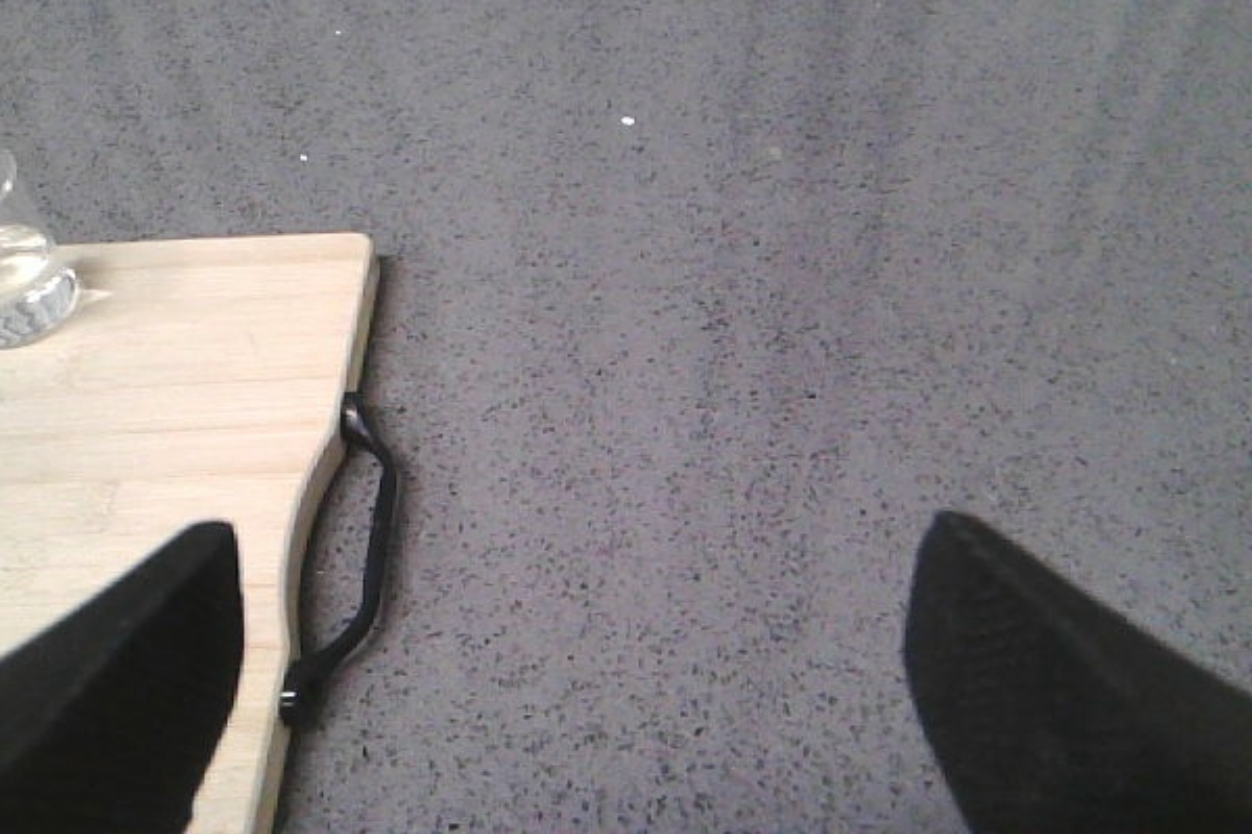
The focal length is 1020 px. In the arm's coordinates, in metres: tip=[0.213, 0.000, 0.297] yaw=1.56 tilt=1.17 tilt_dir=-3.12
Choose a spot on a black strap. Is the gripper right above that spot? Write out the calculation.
Black strap: pixel (307, 672)
Going straight down, the gripper lands: below the picture
Error right in the picture ~ -0.095 m
Error up in the picture ~ 0.080 m
Picture right, in the arm's axes = (cos(yaw), sin(yaw)) = (cos(1.56), sin(1.56)) = (0.011, 1.000)
Picture up, in the arm's axes = (-sin(yaw), cos(yaw)) = (-1.000, 0.011)
Move = error right * picture right + error up * picture up = -0.095 * (0.011, 1.000) + 0.080 * (-1.000, 0.011) = (-0.081, -0.094) m
Target = tip + move = (0.213, 0.000) + (-0.081, -0.094) = (0.132, -0.094) m
Distance to move = sqrt((-0.081)**2 + (-0.094)**2) = 0.124 m
Lined up (within 0.02 m)? 0.124 >= 0.02, so no
